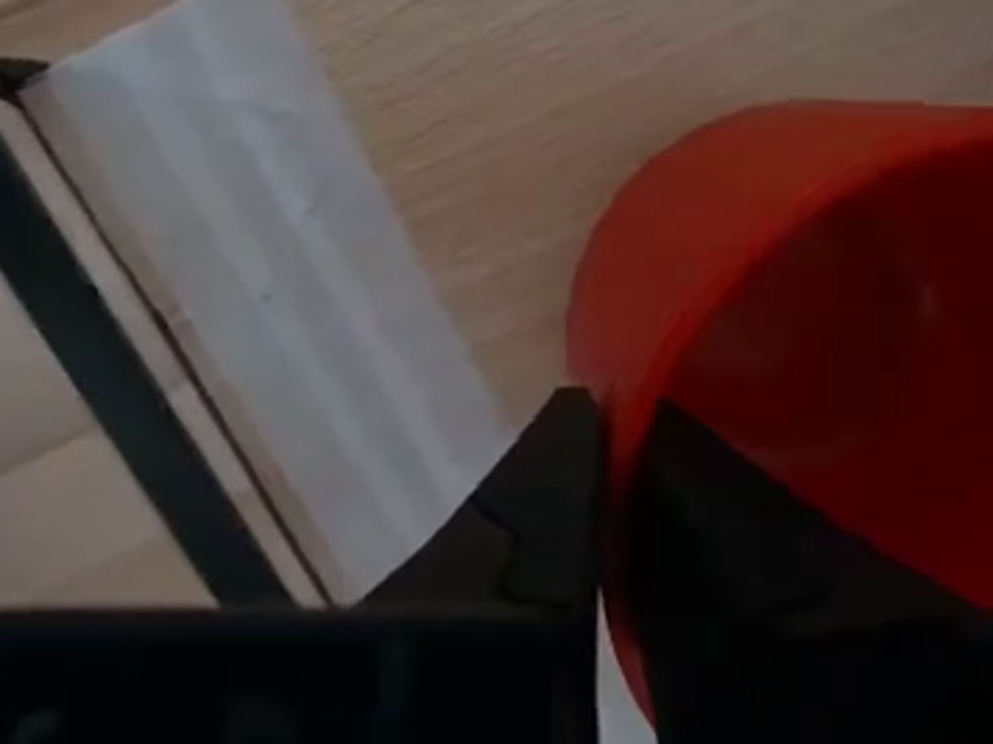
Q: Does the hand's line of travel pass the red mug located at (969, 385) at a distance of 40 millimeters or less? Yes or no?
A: No.
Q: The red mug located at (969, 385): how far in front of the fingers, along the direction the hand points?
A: Around 1.8 inches.
